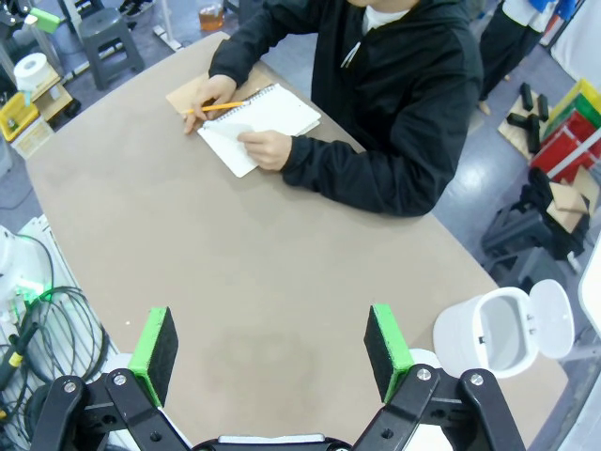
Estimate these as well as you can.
checking depth order, the surface at (203, 230) or the surface at (511, 278) nearer the camera?
Answer:
the surface at (203, 230)
checking depth order, the surface at (562, 242) or the surface at (210, 289) nearer the camera?
Answer:
the surface at (210, 289)
checking depth order, the surface at (530, 69) or the surface at (280, 403) nearer the camera?
Answer:
the surface at (280, 403)
How far back from the lens is the surface at (278, 347)? Round it. Say it as you would aloud.
Answer:
fifty-three centimetres
